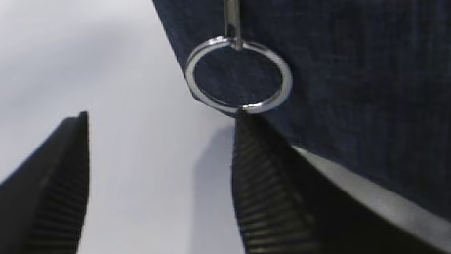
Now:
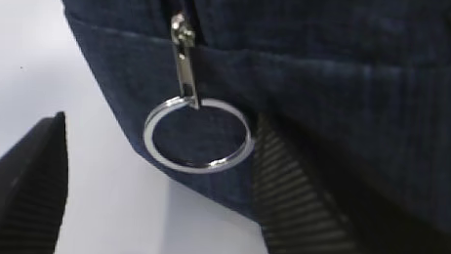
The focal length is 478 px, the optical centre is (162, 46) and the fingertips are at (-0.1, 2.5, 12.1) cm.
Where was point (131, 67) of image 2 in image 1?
[188, 7]
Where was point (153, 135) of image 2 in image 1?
[194, 72]
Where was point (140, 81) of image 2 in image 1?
[196, 21]
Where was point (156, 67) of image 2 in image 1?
[209, 9]
